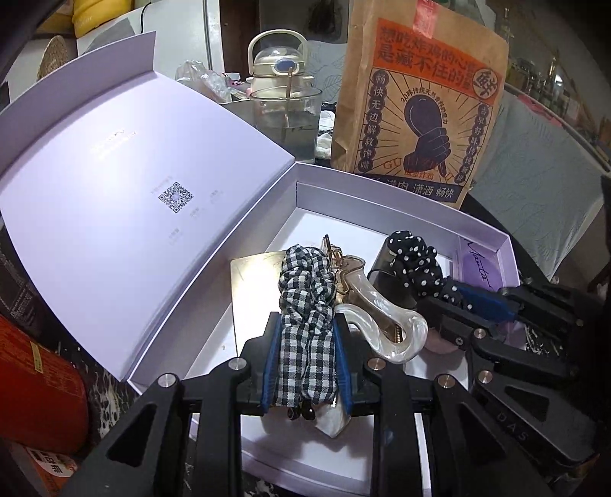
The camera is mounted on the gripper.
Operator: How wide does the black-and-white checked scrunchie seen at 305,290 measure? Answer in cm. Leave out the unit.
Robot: 2.4
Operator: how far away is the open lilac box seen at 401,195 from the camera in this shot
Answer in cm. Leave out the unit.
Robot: 18.7
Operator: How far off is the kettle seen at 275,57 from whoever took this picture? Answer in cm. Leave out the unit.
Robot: 24.3
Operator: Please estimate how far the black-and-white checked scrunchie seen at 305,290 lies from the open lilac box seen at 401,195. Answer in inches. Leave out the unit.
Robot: 5.1
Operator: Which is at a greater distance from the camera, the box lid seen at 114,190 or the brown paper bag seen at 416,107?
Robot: brown paper bag
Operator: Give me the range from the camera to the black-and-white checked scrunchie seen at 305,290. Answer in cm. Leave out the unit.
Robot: 11.7
